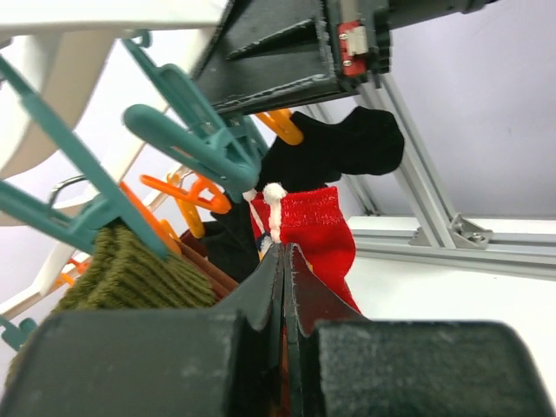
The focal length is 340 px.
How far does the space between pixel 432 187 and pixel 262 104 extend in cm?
37.8

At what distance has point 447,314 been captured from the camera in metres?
0.45

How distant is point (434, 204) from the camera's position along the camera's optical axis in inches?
18.45

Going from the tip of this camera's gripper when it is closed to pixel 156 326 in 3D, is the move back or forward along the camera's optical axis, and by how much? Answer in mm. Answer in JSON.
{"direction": "back", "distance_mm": 116}

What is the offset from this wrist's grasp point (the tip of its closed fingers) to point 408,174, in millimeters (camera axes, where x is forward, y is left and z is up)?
(305, -169, 66)

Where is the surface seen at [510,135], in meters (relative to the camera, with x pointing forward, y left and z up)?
(0.512, -0.348, 0.112)

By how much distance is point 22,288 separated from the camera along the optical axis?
18.11 inches

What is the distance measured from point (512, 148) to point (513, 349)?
604 mm

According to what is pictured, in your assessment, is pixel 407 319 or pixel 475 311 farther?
pixel 475 311

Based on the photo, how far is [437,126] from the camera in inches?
22.96

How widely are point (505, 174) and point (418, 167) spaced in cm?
21.7

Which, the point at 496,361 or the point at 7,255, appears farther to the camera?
the point at 7,255

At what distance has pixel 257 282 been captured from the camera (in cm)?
9.9

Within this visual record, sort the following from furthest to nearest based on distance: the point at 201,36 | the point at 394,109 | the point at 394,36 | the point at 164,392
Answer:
the point at 394,36, the point at 394,109, the point at 201,36, the point at 164,392

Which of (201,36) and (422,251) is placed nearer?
(201,36)

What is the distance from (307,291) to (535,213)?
62.3 cm

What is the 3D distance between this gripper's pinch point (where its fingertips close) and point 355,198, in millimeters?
673

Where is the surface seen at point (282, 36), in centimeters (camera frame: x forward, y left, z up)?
(13.8, 0.0, 7.0)

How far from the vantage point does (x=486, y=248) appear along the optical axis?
46.8 centimetres

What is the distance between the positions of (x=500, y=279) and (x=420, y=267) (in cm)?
12.1

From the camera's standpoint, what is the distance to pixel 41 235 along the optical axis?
0.47 meters

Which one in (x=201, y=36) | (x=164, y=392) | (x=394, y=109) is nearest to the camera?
(x=164, y=392)

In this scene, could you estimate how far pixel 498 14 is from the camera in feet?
1.41

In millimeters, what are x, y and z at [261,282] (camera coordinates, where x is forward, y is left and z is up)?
(99, 6, -21)

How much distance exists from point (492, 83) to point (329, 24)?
0.47 meters

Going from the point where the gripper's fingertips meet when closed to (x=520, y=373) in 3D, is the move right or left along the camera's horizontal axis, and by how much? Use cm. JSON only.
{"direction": "right", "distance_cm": 2.0}

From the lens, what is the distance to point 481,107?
51.4 cm
